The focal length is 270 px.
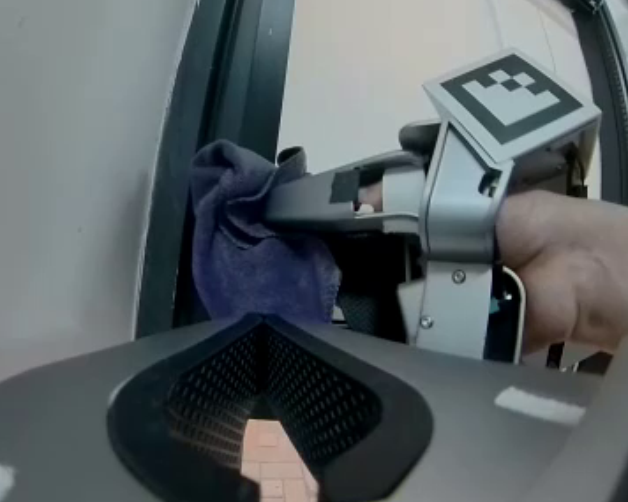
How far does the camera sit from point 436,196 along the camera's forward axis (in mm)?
105

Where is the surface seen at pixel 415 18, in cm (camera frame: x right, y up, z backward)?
(17.9, 34.7, -31.7)

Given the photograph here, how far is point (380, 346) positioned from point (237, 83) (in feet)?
0.732

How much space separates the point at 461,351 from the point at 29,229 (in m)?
0.194

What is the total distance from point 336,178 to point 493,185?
0.077m

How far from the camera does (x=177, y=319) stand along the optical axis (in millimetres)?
213

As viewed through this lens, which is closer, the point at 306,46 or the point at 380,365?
the point at 380,365

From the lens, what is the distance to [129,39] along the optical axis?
107mm

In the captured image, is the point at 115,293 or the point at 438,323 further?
the point at 115,293

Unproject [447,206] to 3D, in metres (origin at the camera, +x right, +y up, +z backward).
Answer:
(0.053, 0.016, -0.103)

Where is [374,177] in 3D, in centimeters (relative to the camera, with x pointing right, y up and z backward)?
(3.3, 3.8, -13.9)

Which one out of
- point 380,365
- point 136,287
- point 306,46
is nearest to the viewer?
point 380,365

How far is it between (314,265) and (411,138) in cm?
8.6

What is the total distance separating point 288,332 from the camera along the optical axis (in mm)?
98

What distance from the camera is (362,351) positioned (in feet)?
0.287

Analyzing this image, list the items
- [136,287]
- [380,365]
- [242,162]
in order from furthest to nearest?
[136,287], [242,162], [380,365]

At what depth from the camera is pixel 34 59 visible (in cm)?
5.2

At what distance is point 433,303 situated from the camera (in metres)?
0.116

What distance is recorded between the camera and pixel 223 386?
0.290 ft

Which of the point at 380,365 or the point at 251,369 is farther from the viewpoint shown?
the point at 251,369

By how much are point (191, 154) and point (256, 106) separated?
7.1 cm

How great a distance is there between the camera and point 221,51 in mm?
184

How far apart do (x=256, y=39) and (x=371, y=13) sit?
23.5 centimetres
